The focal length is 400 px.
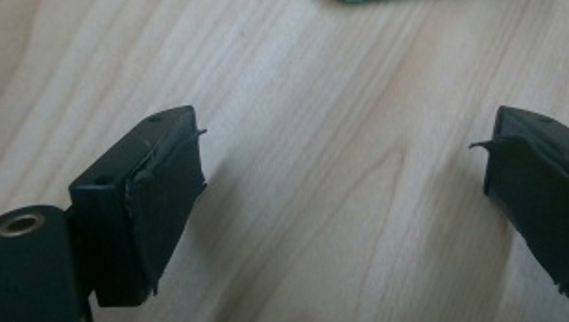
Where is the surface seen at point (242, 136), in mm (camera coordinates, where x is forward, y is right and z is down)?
(112, -11, -7)

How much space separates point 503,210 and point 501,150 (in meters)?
0.02

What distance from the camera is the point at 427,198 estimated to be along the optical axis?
0.10m

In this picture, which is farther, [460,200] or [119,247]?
[460,200]

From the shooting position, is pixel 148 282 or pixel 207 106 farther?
pixel 207 106

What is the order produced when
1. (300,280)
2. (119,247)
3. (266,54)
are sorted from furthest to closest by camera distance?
(266,54), (300,280), (119,247)

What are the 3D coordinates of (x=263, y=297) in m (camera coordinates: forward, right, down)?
(0.099, -0.005, 0.032)

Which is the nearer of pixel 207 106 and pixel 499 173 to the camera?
pixel 499 173

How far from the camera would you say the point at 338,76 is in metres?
0.12

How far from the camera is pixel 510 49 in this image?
0.372 ft

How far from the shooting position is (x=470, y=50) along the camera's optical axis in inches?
4.50

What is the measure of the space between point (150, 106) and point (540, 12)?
12.2 centimetres

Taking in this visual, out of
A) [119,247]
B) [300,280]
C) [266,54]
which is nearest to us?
[119,247]

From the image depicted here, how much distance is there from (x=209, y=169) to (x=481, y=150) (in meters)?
0.07

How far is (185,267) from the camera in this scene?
10.3 centimetres

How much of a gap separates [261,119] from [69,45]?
0.218 feet

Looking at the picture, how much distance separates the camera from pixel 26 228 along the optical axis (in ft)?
0.21

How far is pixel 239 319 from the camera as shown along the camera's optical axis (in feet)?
0.32

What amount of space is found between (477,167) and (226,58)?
0.256ft

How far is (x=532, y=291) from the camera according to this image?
0.09 metres

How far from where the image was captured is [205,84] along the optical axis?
0.12 metres

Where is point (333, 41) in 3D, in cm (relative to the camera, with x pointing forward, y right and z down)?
(11.9, 1.5, -3.6)
